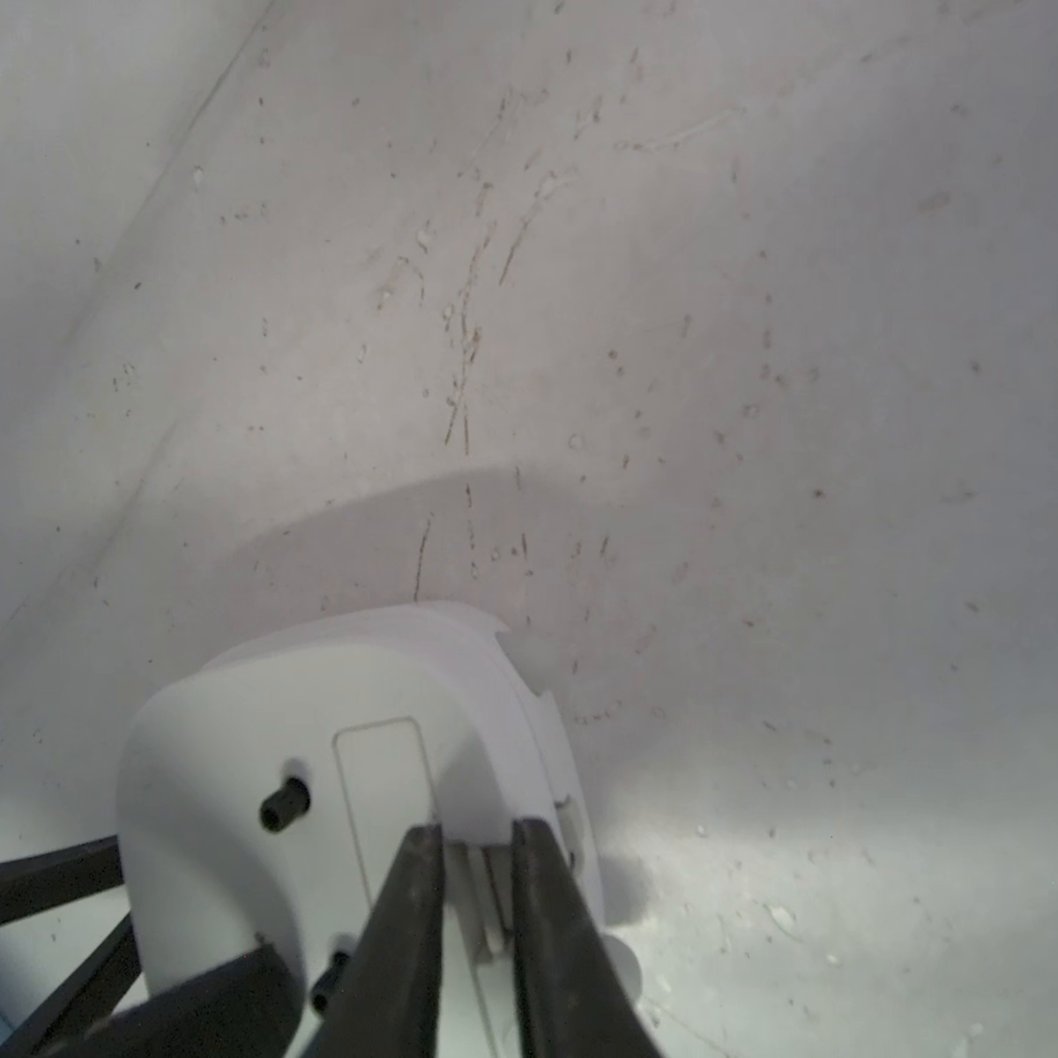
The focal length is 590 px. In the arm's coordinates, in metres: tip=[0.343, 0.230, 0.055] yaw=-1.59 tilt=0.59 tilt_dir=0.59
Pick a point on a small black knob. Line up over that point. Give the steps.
Small black knob: at (286, 806)
Going straight down, the gripper lands at: (479, 850)
Offset right in the picture ≈ -0.034 m
Offset up in the picture ≈ 0.003 m
Picture right, in the arm's axes = (cos(yaw), sin(yaw)) = (cos(-1.59), sin(-1.59)) = (-0.019, -1.000)
Picture up, in the arm's axes = (-sin(yaw), cos(yaw)) = (1.000, -0.019)
Move = offset right × picture right + offset up × picture up = -0.034 × (-0.019, -1.000) + 0.003 × (1.000, -0.019) = (0.004, 0.034) m
New position = tip + move = (0.343, 0.230) + (0.004, 0.034) = (0.347, 0.264) m
Distance to move = √(0.004² + 0.034²) = 0.034 m
Lined up to begin with (within 0.02 m)? 0.034 ≥ 0.02, so no
